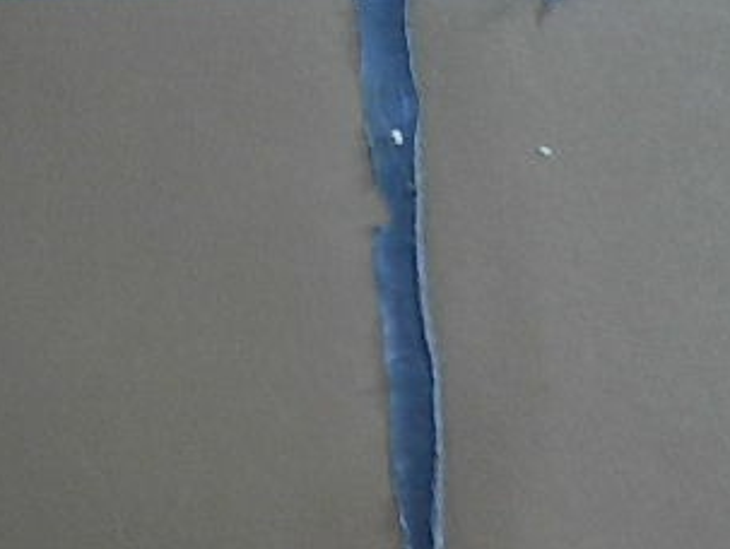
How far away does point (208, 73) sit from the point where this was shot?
Approximately 19.1cm.
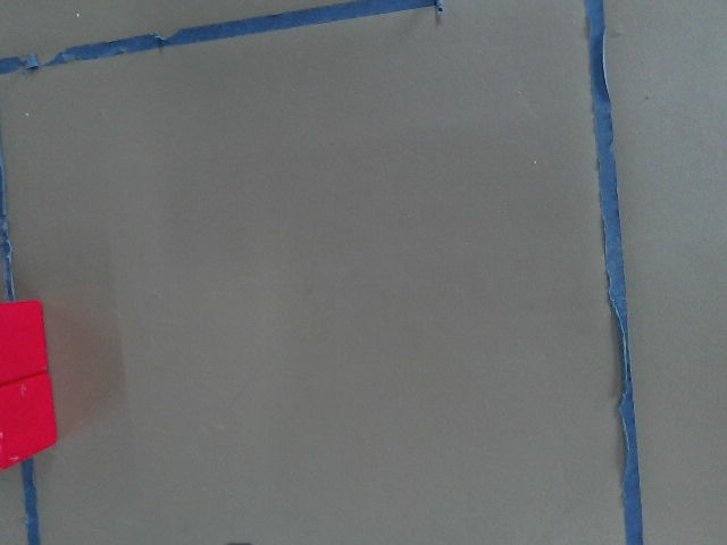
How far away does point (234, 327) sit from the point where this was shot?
Approximately 34.3cm.
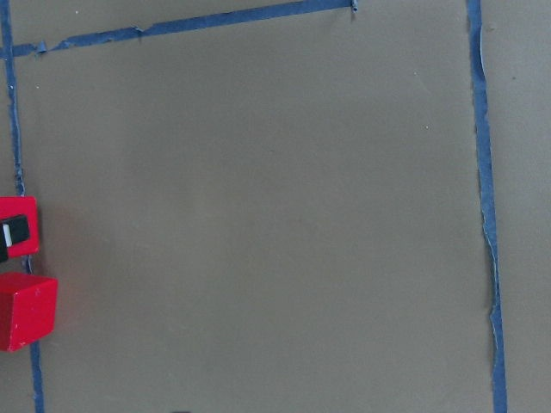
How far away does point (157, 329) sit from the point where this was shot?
Approximately 34.7cm.
